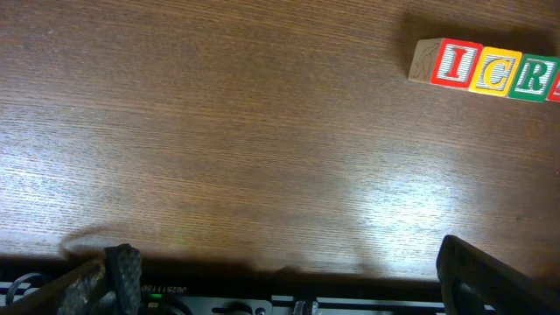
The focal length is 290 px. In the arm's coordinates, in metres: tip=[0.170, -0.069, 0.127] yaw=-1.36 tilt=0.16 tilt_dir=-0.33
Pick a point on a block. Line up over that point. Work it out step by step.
Block: at (499, 62)
Spot straight below the gripper: (264, 145)
Offset right in the image ~ 0.158 m
Offset up in the image ~ 0.065 m
Image right, in the arm's axes = (cos(yaw), sin(yaw)) = (cos(-1.36), sin(-1.36)) = (0.209, -0.978)
Image up, in the arm's axes = (-sin(yaw), cos(yaw)) = (0.978, 0.209)
Move = offset right * image right + offset up * image up = 0.158 * (0.209, -0.978) + 0.065 * (0.978, 0.209) = (0.097, -0.141) m
New position = tip + move = (0.170, -0.069) + (0.097, -0.141) = (0.267, -0.210) m
Length of the move = sqrt(0.097**2 + (-0.141)**2) = 0.171 m
Lined up before the move (within 0.02 m)? 0.171 >= 0.02, so no
